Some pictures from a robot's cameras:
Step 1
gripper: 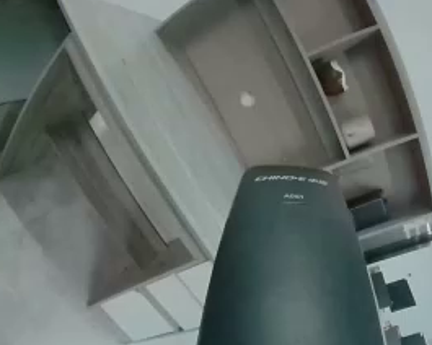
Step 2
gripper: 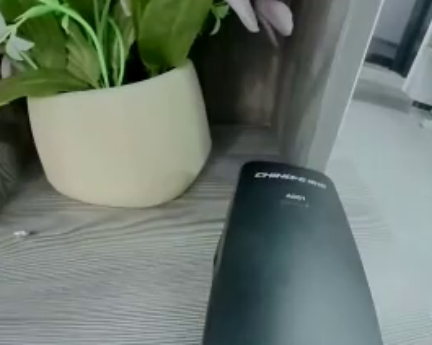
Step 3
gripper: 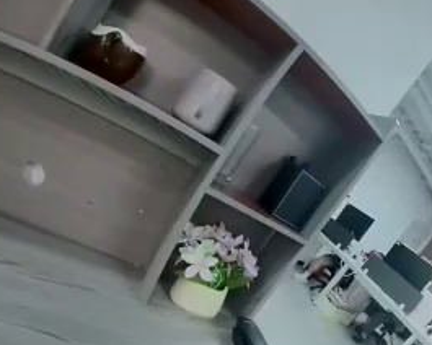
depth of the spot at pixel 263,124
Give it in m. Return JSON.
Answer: {"answer_m": 0.549}
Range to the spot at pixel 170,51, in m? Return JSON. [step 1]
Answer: {"answer_m": 0.827}
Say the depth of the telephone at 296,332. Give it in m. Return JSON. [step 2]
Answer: {"answer_m": 0.061}
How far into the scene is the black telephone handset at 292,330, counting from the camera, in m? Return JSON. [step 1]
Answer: {"answer_m": 0.065}
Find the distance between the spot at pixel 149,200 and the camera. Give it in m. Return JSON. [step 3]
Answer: {"answer_m": 0.556}
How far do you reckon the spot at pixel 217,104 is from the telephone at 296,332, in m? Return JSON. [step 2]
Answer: {"answer_m": 0.224}
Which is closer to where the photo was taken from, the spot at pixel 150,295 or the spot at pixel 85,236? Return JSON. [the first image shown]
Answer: {"answer": "spot at pixel 150,295"}
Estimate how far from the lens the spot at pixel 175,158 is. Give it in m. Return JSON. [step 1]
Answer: {"answer_m": 0.594}
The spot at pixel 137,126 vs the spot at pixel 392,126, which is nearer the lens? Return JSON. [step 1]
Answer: {"answer": "spot at pixel 137,126"}
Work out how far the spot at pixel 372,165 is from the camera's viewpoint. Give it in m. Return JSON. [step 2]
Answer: {"answer_m": 1.426}
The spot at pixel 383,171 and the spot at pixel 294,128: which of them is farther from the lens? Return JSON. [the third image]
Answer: {"answer": "spot at pixel 383,171"}
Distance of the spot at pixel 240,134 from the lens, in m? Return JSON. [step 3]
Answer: {"answer_m": 0.413}
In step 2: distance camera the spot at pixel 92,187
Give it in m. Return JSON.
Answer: {"answer_m": 0.169}
